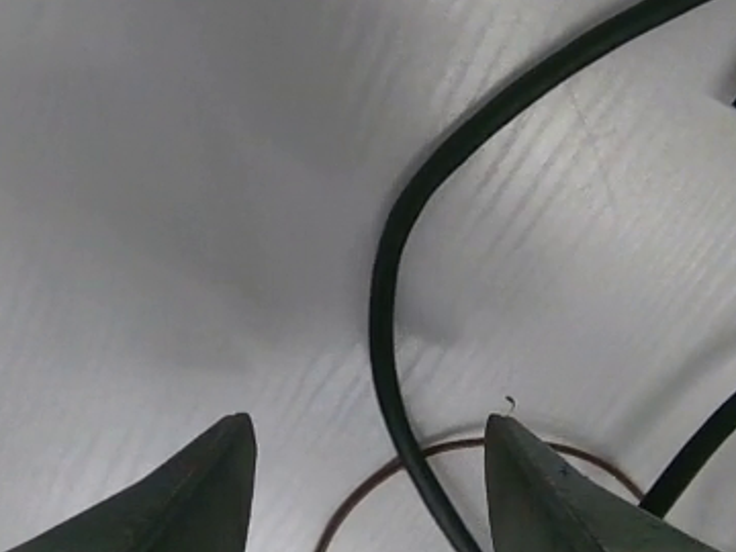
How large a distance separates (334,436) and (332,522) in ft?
0.077

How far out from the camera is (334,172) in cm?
15.2

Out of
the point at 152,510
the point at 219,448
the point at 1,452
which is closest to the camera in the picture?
the point at 152,510

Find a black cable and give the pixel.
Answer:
(381, 277)

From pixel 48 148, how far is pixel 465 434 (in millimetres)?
102

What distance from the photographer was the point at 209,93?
0.476 feet

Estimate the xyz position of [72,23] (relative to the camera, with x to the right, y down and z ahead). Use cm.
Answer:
(-5.1, -4.2, 13.9)

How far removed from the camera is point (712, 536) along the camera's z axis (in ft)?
0.631

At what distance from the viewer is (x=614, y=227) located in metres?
0.161

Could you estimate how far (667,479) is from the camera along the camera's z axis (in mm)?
179

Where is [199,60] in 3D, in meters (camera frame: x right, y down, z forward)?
(-0.030, -0.037, 0.143)

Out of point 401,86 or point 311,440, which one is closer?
point 401,86

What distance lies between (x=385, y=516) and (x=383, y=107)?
92mm

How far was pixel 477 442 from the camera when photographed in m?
0.176

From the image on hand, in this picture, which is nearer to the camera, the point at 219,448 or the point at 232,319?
the point at 219,448

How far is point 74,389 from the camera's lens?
163mm

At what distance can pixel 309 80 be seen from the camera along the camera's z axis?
146mm

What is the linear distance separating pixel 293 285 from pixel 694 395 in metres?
0.093
